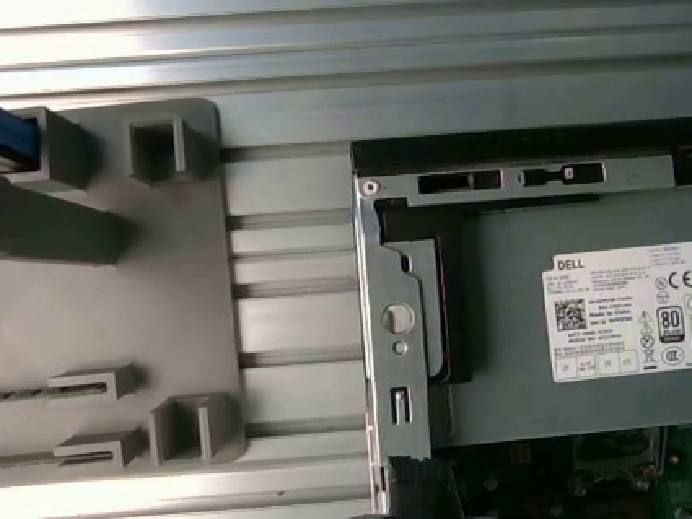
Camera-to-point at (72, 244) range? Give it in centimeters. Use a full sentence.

The z-distance from the camera to the point at (72, 244) is 30.9 cm.

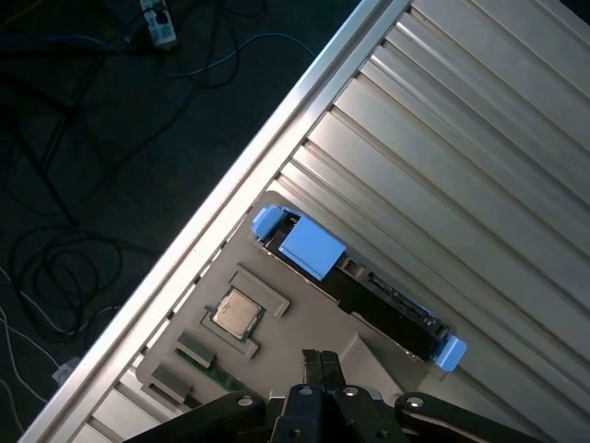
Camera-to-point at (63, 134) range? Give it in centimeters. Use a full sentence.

The z-distance from the camera to the point at (63, 134) is 111.7 cm.

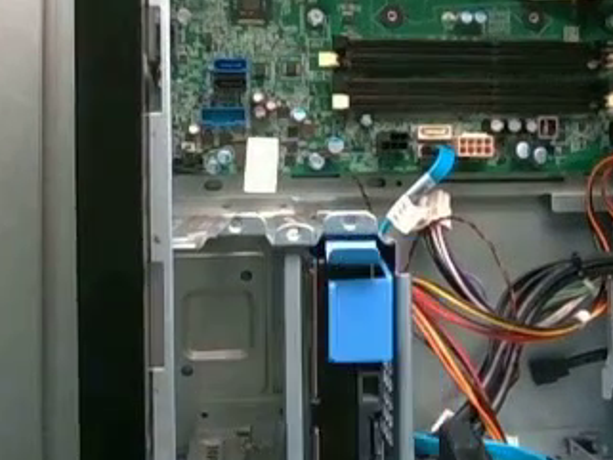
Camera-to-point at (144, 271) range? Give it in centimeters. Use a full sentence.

The z-distance from the camera to the point at (144, 271) is 22.0 cm.

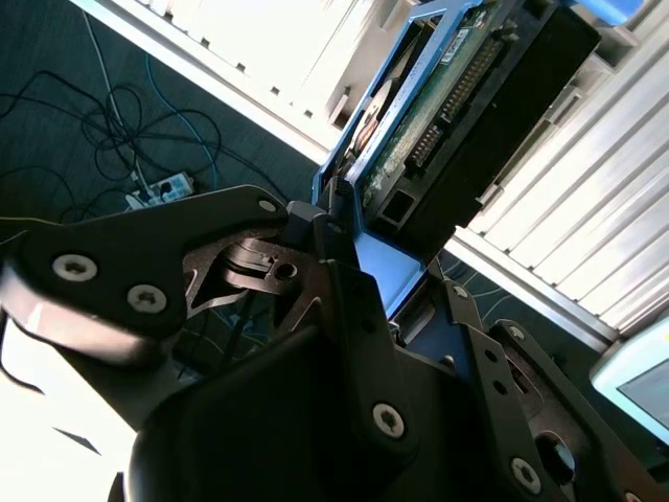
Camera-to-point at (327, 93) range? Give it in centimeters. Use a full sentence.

The z-distance from the camera to the point at (327, 93) is 41.0 cm.

